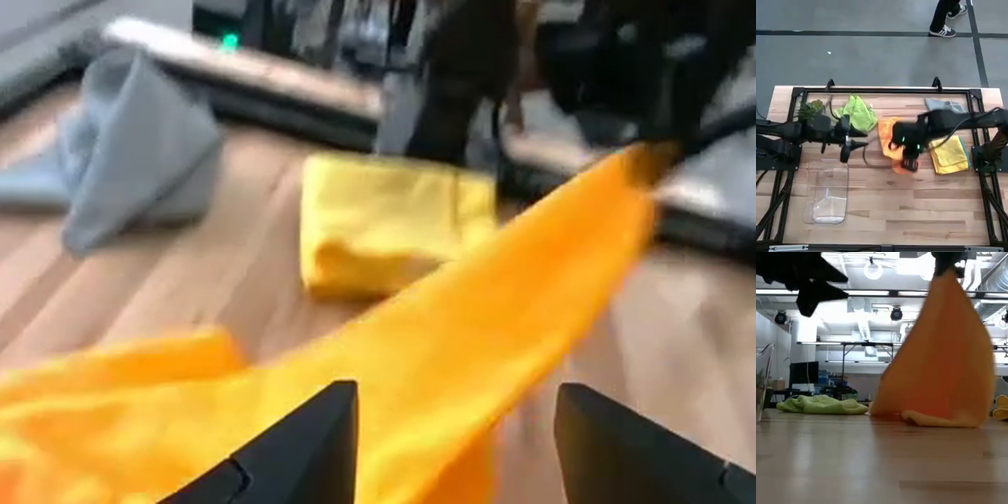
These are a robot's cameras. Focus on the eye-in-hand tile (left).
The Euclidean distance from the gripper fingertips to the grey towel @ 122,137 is 0.42 metres.
